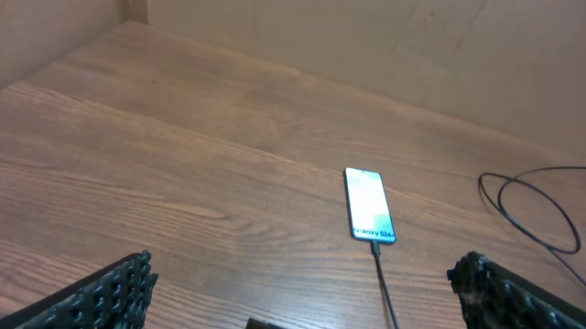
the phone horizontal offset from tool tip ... 131mm right
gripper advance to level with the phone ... 343mm
